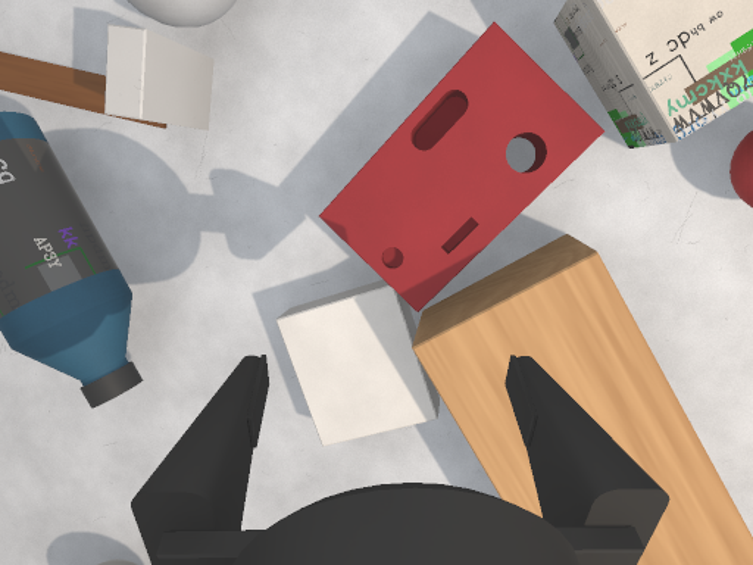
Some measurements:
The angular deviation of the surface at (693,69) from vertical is 90°.
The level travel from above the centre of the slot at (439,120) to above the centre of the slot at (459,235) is 2 inches.
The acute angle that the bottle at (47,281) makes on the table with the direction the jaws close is 62°.
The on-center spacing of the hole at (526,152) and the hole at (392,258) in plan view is 3 inches.
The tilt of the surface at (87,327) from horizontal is 55°.
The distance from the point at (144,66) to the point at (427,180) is 5 inches.
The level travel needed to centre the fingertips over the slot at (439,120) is 3 inches.
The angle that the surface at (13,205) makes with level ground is 44°.
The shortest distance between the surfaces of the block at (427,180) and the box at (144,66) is 3 inches.
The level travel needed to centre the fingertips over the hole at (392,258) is 1 inch.
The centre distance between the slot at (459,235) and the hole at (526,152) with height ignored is 2 inches.
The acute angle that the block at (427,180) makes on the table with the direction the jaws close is 47°.
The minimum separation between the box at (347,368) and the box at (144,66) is 4 inches.
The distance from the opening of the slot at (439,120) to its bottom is 1 inch.
